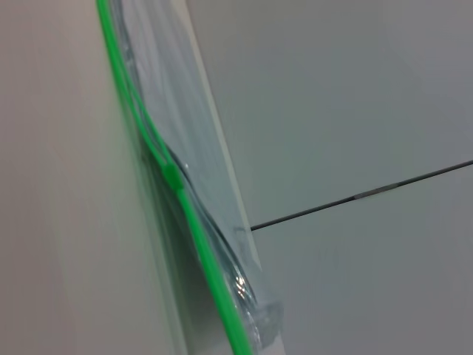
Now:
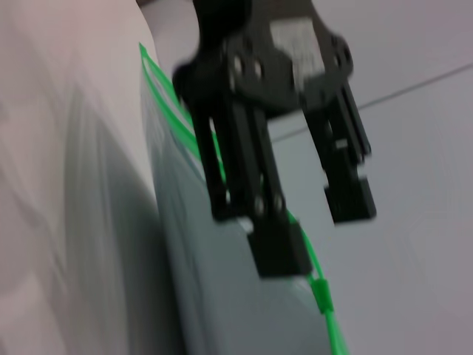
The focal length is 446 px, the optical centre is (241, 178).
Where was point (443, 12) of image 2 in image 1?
out of view
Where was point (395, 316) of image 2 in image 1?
[361, 61]
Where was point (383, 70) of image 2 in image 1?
out of view
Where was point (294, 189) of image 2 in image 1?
out of view
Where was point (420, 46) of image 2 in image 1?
out of view
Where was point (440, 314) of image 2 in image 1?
[398, 58]
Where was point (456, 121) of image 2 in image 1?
out of view
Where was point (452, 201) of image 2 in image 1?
out of view
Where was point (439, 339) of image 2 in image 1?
[394, 76]
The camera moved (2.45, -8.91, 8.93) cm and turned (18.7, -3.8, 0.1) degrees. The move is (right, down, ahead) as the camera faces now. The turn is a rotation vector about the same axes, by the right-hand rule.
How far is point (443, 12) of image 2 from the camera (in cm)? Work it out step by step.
In image 1: out of view, so can't triangulate
Depth ≈ 58.5 cm
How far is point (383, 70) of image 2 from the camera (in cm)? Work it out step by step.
In image 1: out of view, so can't triangulate
Depth ≈ 56.3 cm
